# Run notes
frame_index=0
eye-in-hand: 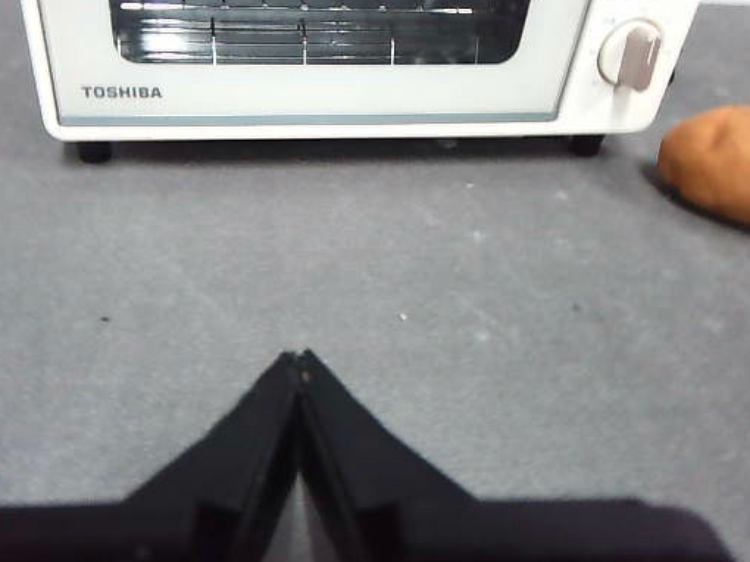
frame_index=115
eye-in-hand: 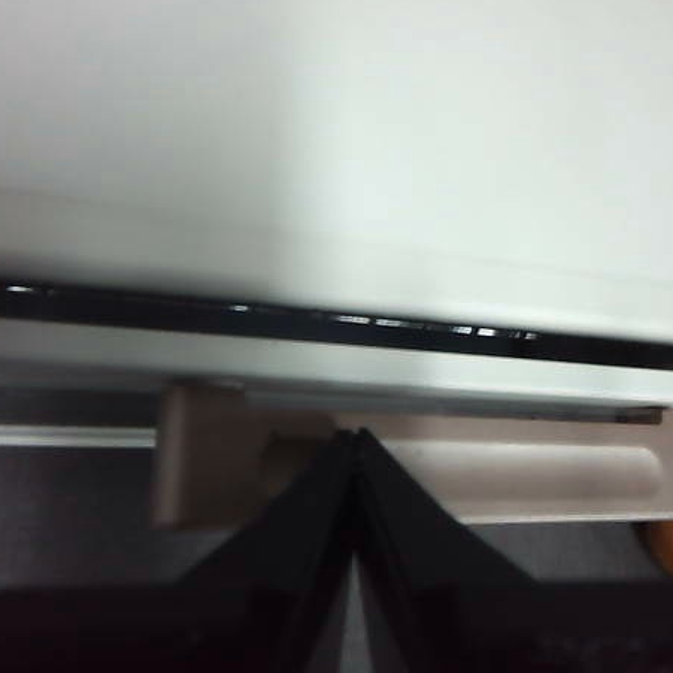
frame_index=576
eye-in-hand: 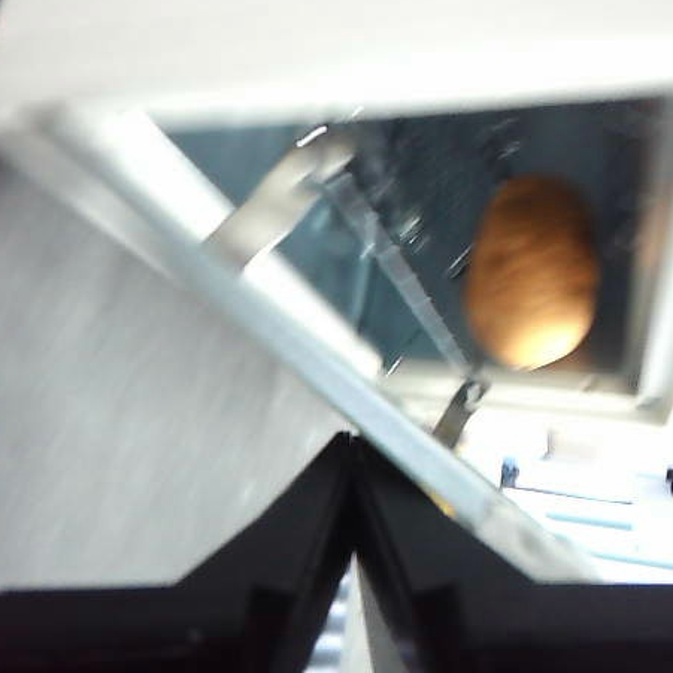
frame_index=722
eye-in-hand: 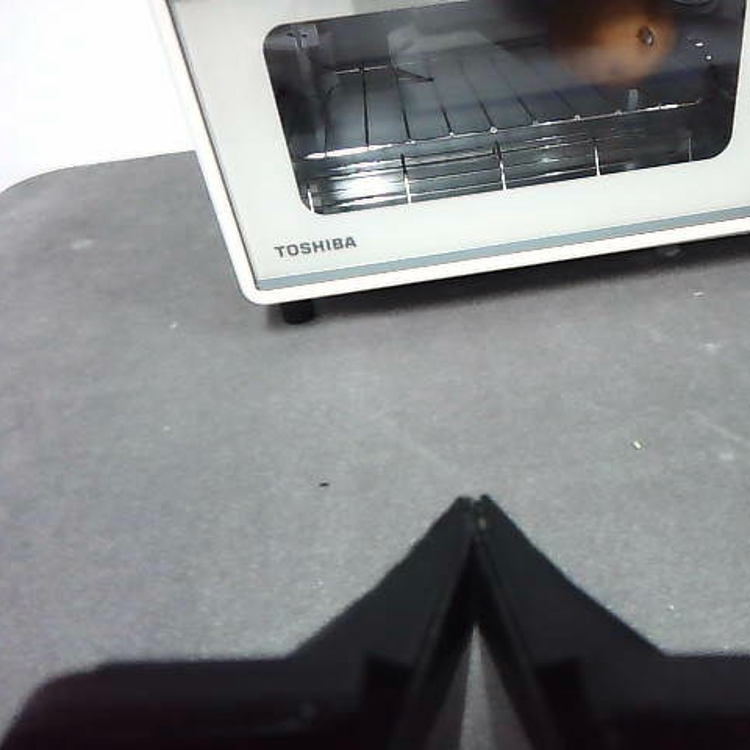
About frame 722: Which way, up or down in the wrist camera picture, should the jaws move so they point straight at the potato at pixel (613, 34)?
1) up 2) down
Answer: 1
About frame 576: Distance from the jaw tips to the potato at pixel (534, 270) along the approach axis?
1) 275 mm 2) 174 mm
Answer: 2
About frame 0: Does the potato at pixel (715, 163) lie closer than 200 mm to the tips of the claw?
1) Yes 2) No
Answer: 2
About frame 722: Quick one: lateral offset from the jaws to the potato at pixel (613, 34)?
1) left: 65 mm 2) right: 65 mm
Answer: 2
